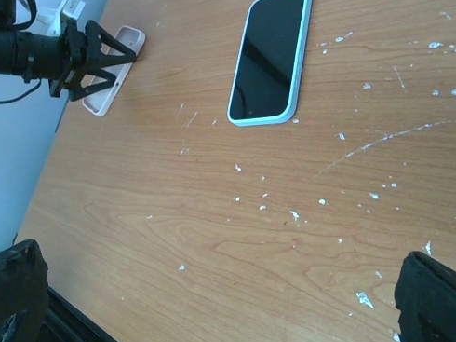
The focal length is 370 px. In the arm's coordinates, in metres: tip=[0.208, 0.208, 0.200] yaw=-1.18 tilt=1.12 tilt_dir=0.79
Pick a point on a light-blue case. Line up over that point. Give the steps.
Light-blue case: at (291, 105)
Where the gripper would land: (420, 302)
Gap right in the picture ≈ -0.065 m
Gap up in the picture ≈ 0.165 m
Picture right, in the arm's axes = (cos(yaw), sin(yaw)) = (cos(-1.18), sin(-1.18)) = (0.381, -0.925)
Picture up, in the arm's axes = (-sin(yaw), cos(yaw)) = (0.925, 0.381)
Move = gap right × picture right + gap up × picture up = -0.065 × (0.381, -0.925) + 0.165 × (0.925, 0.381) = (0.128, 0.123) m
New position = tip + move = (0.208, 0.208) + (0.128, 0.123) = (0.336, 0.331) m
Distance to move = √(0.128² + 0.123²) = 0.178 m
Lined up to begin with (within 0.02 m)? 0.178 ≥ 0.02, so no
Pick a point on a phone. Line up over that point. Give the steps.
Phone: at (265, 89)
Where the gripper would land: (420, 302)
Gap right in the picture ≈ -0.089 m
Gap up in the picture ≈ 0.193 m
Picture right, in the arm's axes = (cos(yaw), sin(yaw)) = (cos(-1.18), sin(-1.18)) = (0.381, -0.925)
Picture up, in the arm's axes = (-sin(yaw), cos(yaw)) = (0.925, 0.381)
Move = gap right × picture right + gap up × picture up = -0.089 × (0.381, -0.925) + 0.193 × (0.925, 0.381) = (0.145, 0.156) m
New position = tip + move = (0.208, 0.208) + (0.145, 0.156) = (0.353, 0.364) m
Distance to move = √(0.145² + 0.156²) = 0.213 m
Lined up to begin with (within 0.02 m)? 0.213 ≥ 0.02, so no
